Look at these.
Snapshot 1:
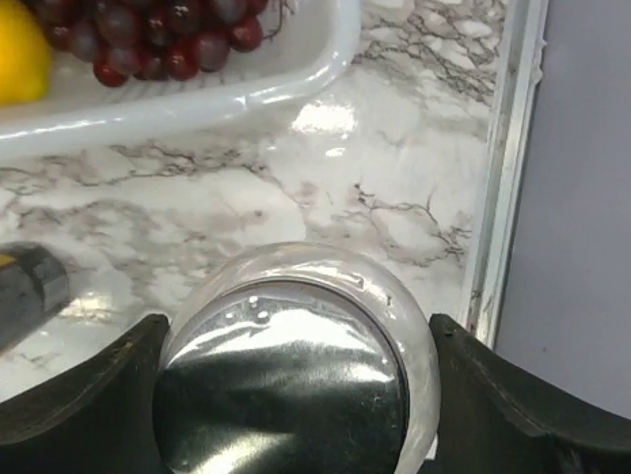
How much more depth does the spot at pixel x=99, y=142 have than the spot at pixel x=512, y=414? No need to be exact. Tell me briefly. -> Roughly 17 centimetres farther from the camera.
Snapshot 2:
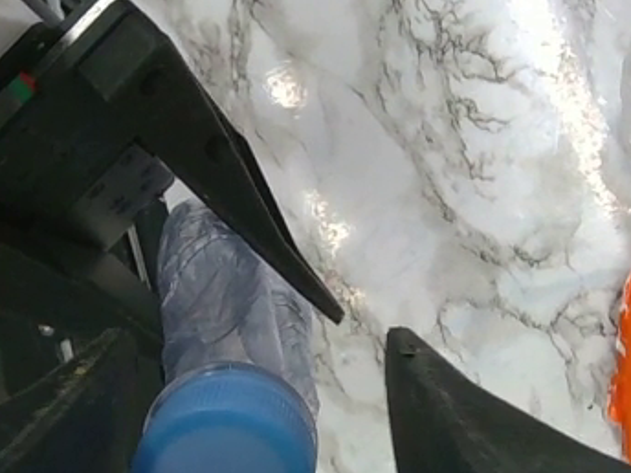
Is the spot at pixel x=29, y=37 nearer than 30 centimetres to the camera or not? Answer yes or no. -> yes
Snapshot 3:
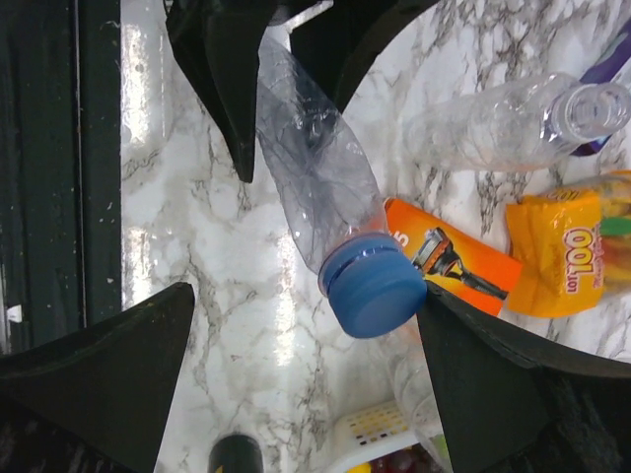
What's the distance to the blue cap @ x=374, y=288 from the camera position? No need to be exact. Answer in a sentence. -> That's 12 centimetres.
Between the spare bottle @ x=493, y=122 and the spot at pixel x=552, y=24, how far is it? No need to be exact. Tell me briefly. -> approx 25 centimetres
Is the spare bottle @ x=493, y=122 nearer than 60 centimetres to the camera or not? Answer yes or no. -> yes
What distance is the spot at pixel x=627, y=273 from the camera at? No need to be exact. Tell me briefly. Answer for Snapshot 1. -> About 31 centimetres from the camera.
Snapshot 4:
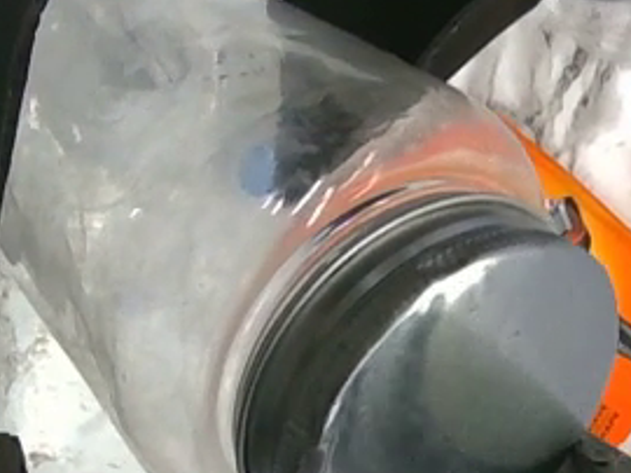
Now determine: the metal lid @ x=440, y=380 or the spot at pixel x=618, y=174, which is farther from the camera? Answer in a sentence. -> That would be the spot at pixel x=618, y=174.
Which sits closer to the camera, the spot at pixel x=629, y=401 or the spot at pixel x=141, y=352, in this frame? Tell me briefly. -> Going with the spot at pixel x=141, y=352.
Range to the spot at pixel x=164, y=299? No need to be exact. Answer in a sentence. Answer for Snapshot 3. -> It's about 12 centimetres away.
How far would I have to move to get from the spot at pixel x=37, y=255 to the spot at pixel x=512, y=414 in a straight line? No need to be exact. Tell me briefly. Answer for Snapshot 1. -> 31 centimetres or so.
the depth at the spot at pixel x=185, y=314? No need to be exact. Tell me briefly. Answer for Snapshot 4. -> 11 centimetres from the camera.
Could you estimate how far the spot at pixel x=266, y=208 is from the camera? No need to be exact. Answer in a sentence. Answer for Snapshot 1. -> Its depth is about 36 centimetres.
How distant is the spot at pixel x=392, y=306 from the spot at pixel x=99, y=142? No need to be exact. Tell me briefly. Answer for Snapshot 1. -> About 18 centimetres apart.
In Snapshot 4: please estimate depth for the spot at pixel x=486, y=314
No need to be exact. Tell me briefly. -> About 11 centimetres.
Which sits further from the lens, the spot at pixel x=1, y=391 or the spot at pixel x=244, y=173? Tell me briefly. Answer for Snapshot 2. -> Looks like the spot at pixel x=1, y=391.
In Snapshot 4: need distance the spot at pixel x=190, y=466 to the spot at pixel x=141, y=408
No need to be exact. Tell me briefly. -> approx 1 centimetre
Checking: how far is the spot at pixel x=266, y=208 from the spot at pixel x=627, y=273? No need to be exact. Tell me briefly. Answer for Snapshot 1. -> approx 23 centimetres
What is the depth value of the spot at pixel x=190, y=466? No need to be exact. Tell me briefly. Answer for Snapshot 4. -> Approximately 12 centimetres.
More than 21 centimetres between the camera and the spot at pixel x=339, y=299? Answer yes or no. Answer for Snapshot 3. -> no
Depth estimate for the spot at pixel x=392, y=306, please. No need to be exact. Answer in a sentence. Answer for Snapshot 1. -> It's roughly 13 centimetres from the lens.
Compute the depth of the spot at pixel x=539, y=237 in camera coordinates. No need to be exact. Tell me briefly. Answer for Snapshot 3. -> Roughly 40 centimetres.
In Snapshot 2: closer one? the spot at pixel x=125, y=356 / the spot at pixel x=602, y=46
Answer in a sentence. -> The spot at pixel x=125, y=356 is in front.
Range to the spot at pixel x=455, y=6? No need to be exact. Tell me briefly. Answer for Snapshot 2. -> About 42 centimetres from the camera.
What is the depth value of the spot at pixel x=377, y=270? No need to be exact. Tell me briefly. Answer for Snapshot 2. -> Roughly 43 centimetres.
